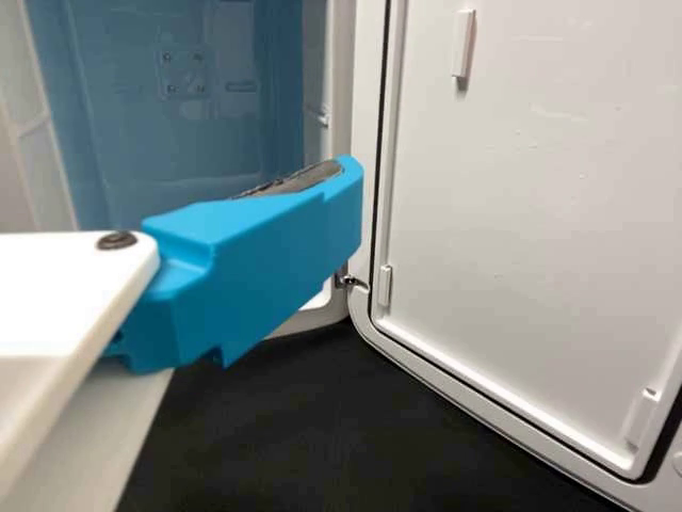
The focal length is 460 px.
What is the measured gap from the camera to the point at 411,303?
34.7 cm

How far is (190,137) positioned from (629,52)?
41.2 cm

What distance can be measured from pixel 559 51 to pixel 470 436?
0.786 feet

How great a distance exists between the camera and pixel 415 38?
0.29 meters

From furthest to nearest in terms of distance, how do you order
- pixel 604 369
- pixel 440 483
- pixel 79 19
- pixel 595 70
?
pixel 79 19
pixel 440 483
pixel 604 369
pixel 595 70

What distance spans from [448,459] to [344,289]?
16.0 centimetres

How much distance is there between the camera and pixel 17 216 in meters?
0.30

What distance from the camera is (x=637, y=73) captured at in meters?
0.20

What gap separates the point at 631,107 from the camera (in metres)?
0.21

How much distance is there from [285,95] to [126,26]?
156 millimetres

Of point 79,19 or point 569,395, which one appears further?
point 79,19

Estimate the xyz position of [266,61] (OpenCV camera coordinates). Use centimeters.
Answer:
(-7.1, -20.0, 47.7)

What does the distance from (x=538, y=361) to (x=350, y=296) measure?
0.16 metres

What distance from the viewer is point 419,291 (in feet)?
1.11

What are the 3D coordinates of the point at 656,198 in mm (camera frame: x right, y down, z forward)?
(144, -26, 210)

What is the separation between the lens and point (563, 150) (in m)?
0.24

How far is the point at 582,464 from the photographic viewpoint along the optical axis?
0.27 m

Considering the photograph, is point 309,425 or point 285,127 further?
point 285,127

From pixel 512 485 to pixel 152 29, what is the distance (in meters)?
0.48

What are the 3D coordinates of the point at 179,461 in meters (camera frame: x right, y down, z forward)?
(-0.101, 0.132, 0.302)

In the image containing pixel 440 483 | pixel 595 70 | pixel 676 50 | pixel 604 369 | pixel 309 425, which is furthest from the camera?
pixel 309 425

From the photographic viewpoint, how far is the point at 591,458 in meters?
0.26

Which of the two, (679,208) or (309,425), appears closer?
(679,208)
